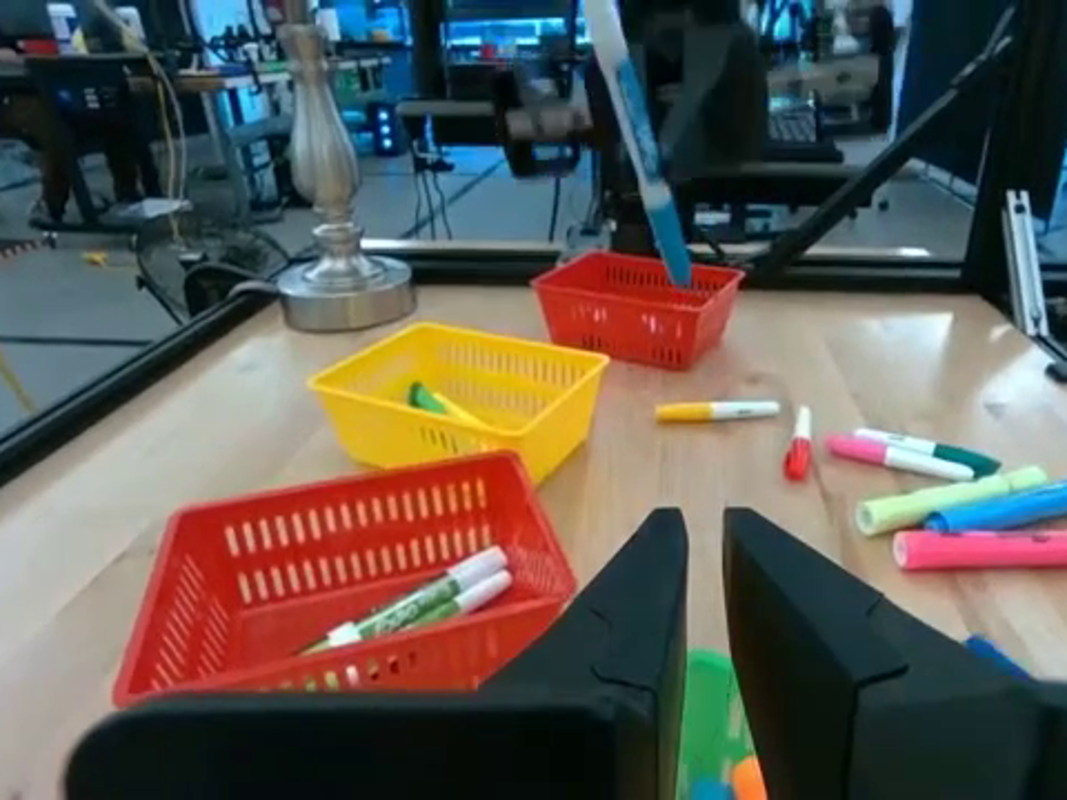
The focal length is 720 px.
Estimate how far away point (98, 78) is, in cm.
331.5
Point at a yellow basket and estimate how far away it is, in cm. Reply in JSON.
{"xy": [465, 390], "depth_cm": 51.3}
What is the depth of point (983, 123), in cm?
68.8
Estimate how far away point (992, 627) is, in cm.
33.0
